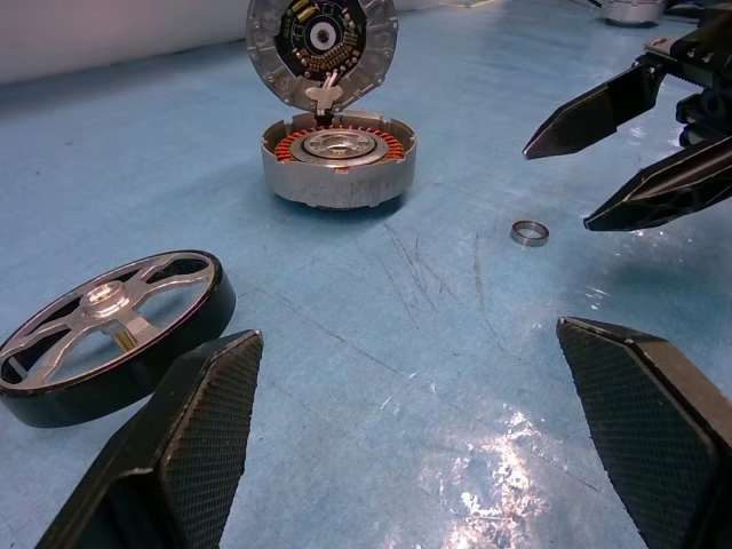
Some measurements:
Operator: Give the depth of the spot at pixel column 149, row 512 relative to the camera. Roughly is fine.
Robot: 6 centimeters
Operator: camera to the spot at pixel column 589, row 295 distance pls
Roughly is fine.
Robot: 22 centimeters
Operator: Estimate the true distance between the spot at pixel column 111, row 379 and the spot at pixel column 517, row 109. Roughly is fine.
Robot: 42 centimeters
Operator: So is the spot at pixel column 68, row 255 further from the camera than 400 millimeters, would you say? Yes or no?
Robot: no
